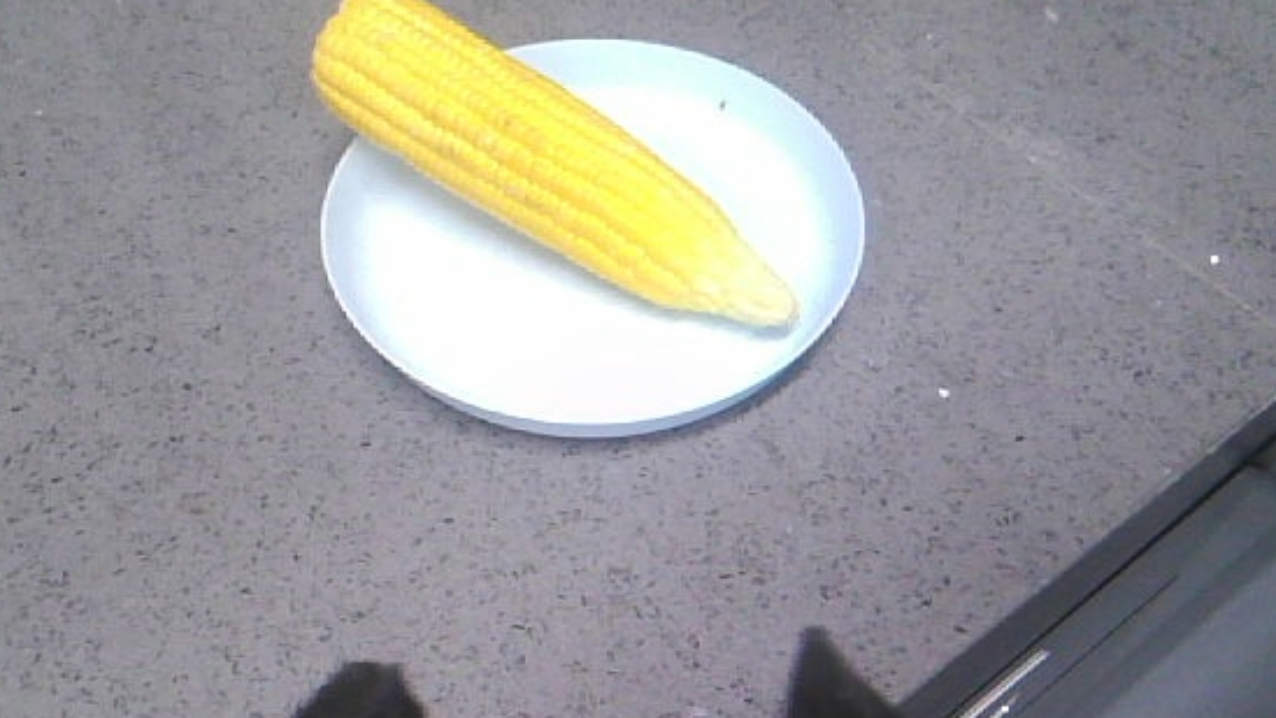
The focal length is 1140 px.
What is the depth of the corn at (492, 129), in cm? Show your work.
True size: about 17.9 cm
Edge pixels: (324, 25), (794, 317)
Size in the image = sqrt((794 - 324)^2 + (317 - 25)^2) = 553 px
Distance = focal length * true size / size in the image = 1140 * 17.9 / 553 = 36.9 cm
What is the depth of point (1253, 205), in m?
0.413
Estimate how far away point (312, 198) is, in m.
0.420
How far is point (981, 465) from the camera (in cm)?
35.1
